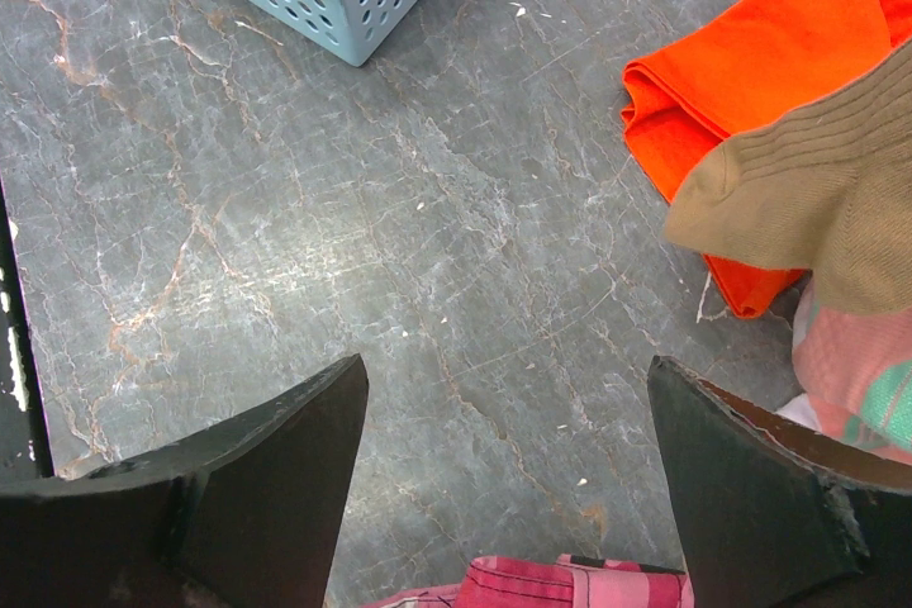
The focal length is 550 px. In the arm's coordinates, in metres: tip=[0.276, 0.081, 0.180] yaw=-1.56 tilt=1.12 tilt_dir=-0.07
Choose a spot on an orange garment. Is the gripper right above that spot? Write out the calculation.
Orange garment: pixel (782, 50)
Going straight down, the gripper lands at: (466, 400)
Offset right in the image ≈ 0.199 m
Offset up in the image ≈ 0.224 m
Image right, in the arm's axes = (cos(yaw), sin(yaw)) = (cos(-1.56), sin(-1.56)) = (0.011, -1.000)
Image up, in the arm's axes = (-sin(yaw), cos(yaw)) = (1.000, 0.011)
Move = offset right · image right + offset up · image up = 0.199 · (0.011, -1.000) + 0.224 · (1.000, 0.011) = (0.226, -0.197) m
New position = tip + move = (0.276, 0.081) + (0.226, -0.197) = (0.502, -0.116) m
Length of the move = √(0.226² + (-0.197)²) = 0.300 m
Lined up (within 0.02 m)? 0.300 ≥ 0.02, so no
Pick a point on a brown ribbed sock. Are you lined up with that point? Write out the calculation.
Brown ribbed sock: pixel (886, 186)
Going straight down, the gripper lands at: (466, 400)
Offset right in the image ≈ 0.116 m
Offset up in the image ≈ 0.056 m
Image right, in the arm's axes = (cos(yaw), sin(yaw)) = (cos(-1.56), sin(-1.56)) = (0.011, -1.000)
Image up, in the arm's axes = (-sin(yaw), cos(yaw)) = (1.000, 0.011)
Move = offset right · image right + offset up · image up = 0.116 · (0.011, -1.000) + 0.056 · (1.000, 0.011) = (0.057, -0.115) m
New position = tip + move = (0.276, 0.081) + (0.057, -0.115) = (0.333, -0.034) m
Length of the move = √(0.057² + (-0.115)²) = 0.128 m
Lined up (within 0.02 m)? 0.128 ≥ 0.02, so no
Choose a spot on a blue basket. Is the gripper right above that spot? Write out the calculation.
Blue basket: pixel (356, 37)
Going straight down, the gripper lands at: (466, 400)
Offset right in the image ≈ -0.071 m
Offset up in the image ≈ 0.212 m
Image right, in the arm's axes = (cos(yaw), sin(yaw)) = (cos(-1.56), sin(-1.56)) = (0.011, -1.000)
Image up, in the arm's axes = (-sin(yaw), cos(yaw)) = (1.000, 0.011)
Move = offset right · image right + offset up · image up = -0.071 · (0.011, -1.000) + 0.212 · (1.000, 0.011) = (0.211, 0.073) m
New position = tip + move = (0.276, 0.081) + (0.211, 0.073) = (0.487, 0.154) m
Length of the move = √(0.211² + 0.073²) = 0.223 m
Lined up (within 0.02 m)? 0.223 ≥ 0.02, so no
